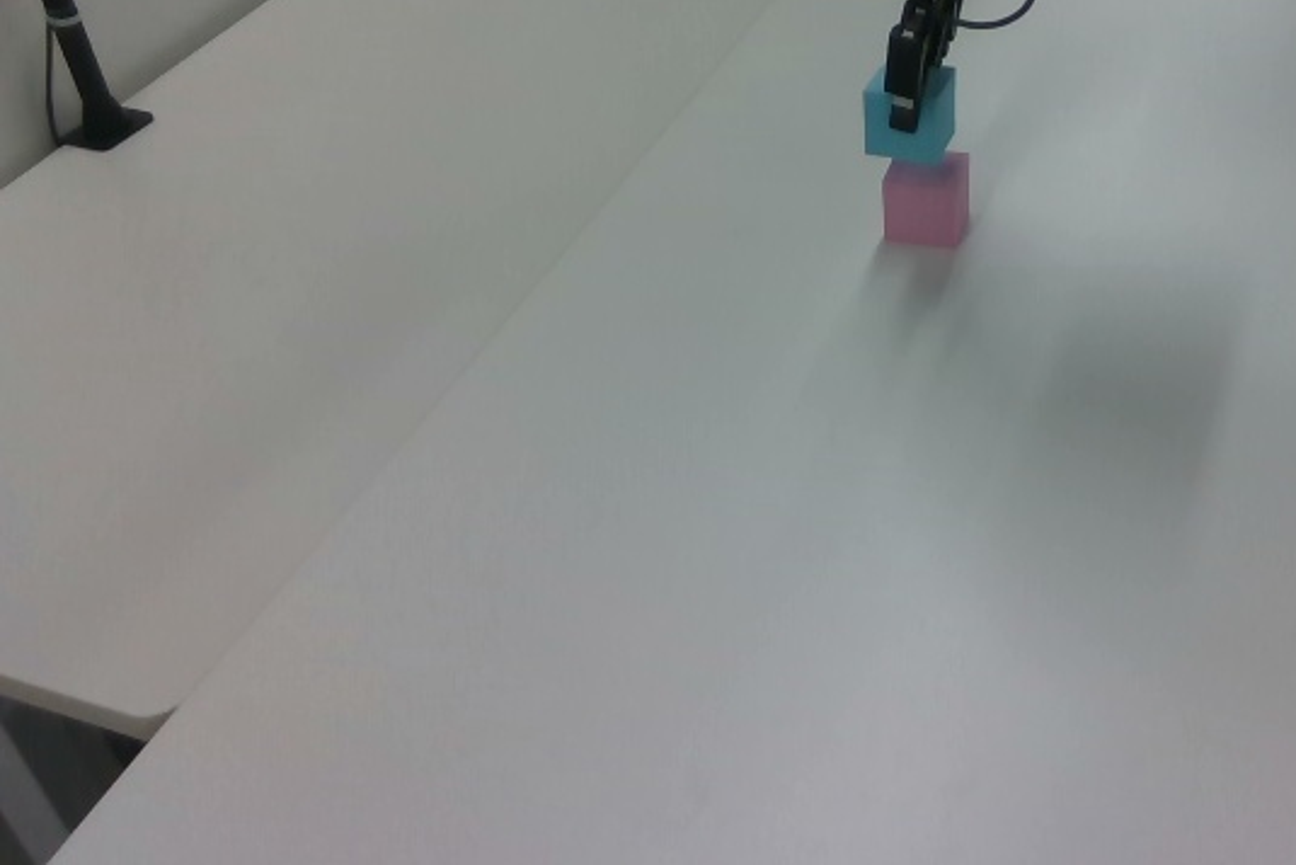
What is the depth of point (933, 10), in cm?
112.1
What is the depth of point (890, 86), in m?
1.144
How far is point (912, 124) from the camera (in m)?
1.186
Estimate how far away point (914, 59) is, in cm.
111.7
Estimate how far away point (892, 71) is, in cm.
113.3
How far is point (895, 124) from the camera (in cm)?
118.6
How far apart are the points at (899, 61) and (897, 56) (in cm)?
0.5
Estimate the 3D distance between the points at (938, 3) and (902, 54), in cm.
5.0
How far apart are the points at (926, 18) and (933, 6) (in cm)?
1.1
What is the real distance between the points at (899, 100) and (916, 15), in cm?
7.6
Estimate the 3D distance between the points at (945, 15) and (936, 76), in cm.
9.2
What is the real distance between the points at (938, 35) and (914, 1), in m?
0.038
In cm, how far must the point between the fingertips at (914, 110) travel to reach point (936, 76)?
3.5
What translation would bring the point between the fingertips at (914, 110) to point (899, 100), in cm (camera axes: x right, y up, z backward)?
-1.6, 0.2, 4.8
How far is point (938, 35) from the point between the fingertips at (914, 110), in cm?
9.0
